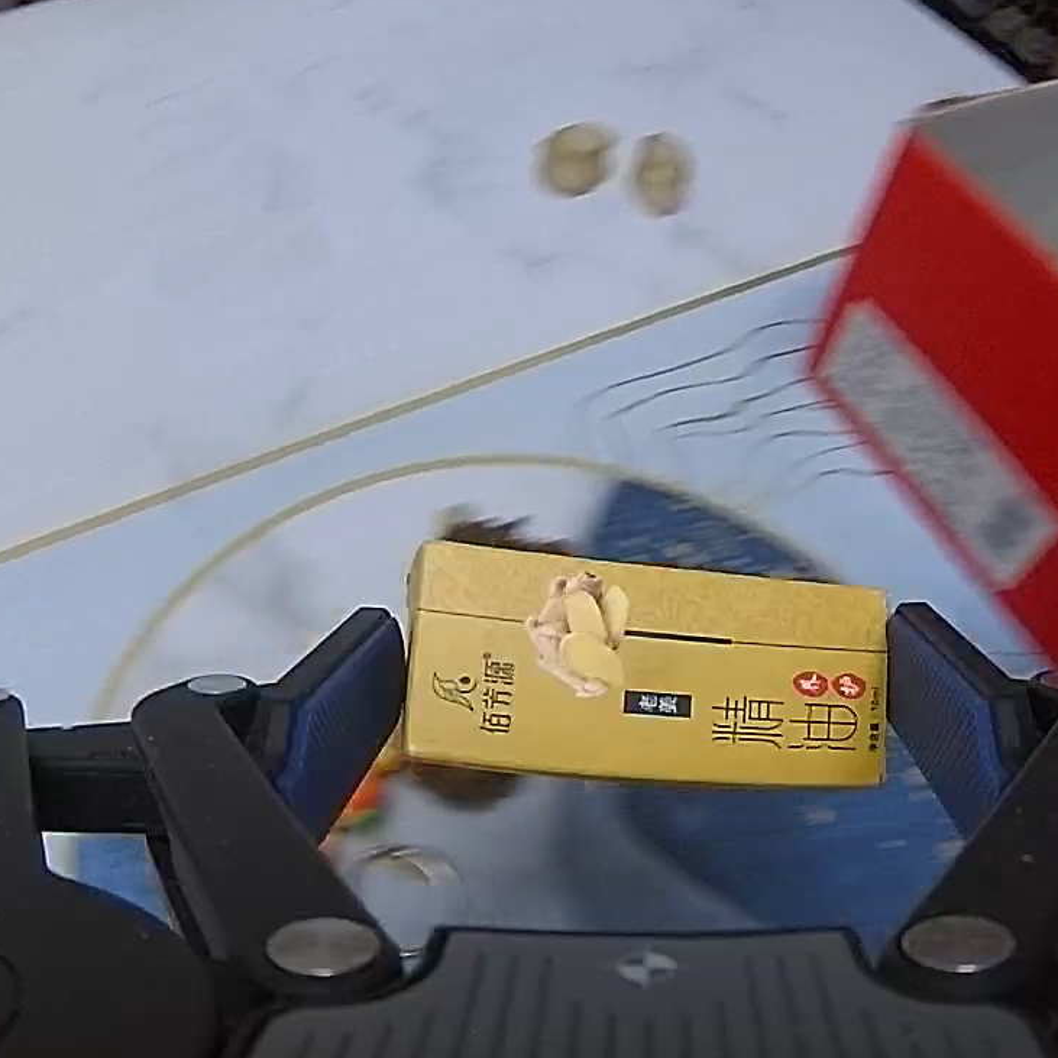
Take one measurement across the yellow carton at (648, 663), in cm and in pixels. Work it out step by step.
Real span ~ 3.0 cm
Endpoints: (637, 783), (657, 566)
Apparent span = sqrt((657 - 637)**2 + (783 - 566)**2) = 218 px
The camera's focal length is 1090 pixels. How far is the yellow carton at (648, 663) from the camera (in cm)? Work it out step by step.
Depth = focal length * real span / apparent span = 1090 * 3.0 / 218 = 15.0 cm
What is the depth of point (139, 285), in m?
0.355
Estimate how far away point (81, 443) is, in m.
0.308
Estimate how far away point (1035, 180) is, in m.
0.384
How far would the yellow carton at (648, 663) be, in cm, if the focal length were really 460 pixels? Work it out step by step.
Depth = focal length * real span / apparent span = 460 * 3.0 / 218 = 6.3 cm
